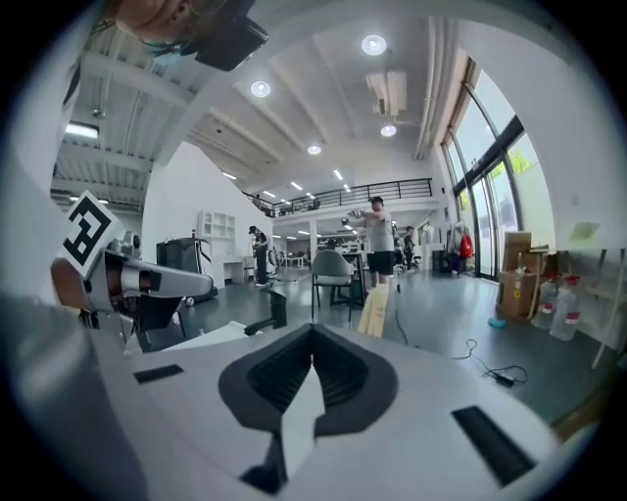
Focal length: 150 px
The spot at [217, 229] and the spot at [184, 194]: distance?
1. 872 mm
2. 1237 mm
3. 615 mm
2. 1237 mm
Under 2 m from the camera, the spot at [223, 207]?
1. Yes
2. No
2. No
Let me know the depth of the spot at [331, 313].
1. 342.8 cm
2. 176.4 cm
2. 176.4 cm
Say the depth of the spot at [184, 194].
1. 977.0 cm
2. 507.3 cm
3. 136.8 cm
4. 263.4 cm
4. 263.4 cm
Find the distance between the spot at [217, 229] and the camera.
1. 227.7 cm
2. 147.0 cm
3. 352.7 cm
3. 352.7 cm
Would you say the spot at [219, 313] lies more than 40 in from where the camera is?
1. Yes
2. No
1. Yes
